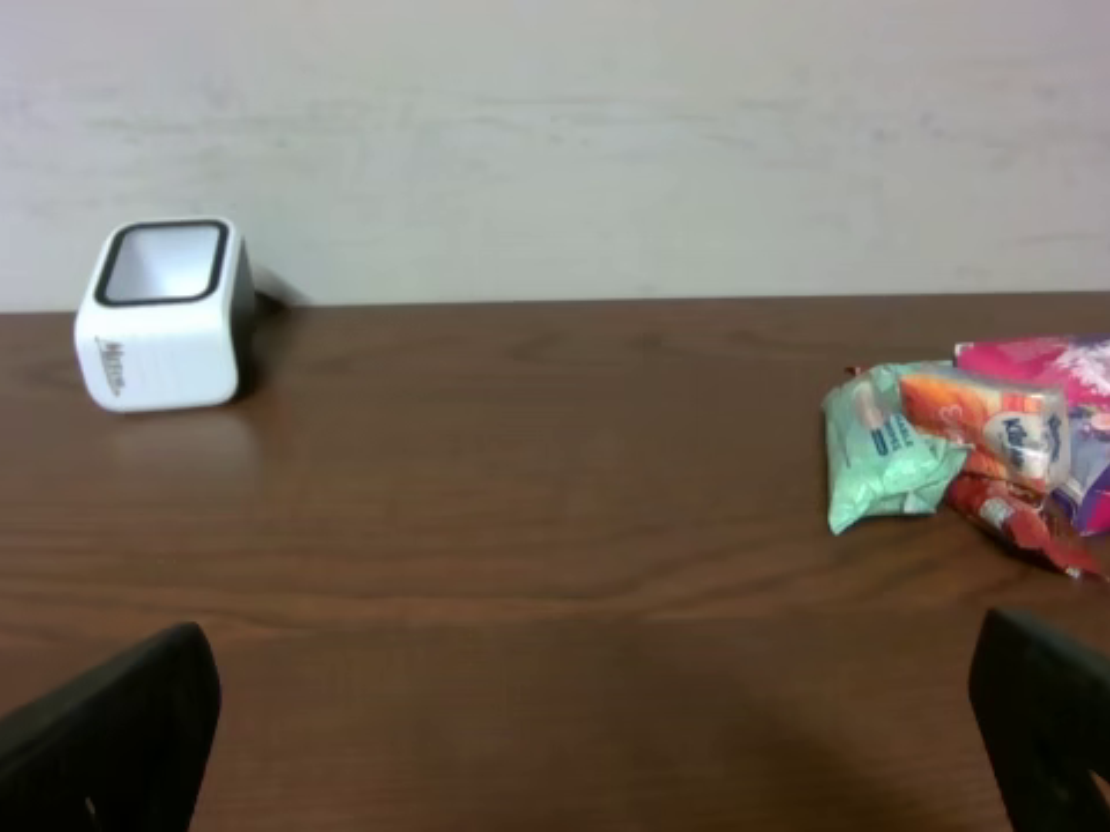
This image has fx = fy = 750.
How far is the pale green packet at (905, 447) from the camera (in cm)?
36.4
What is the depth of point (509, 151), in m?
0.546
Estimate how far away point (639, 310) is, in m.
0.606
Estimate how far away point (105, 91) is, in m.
0.500
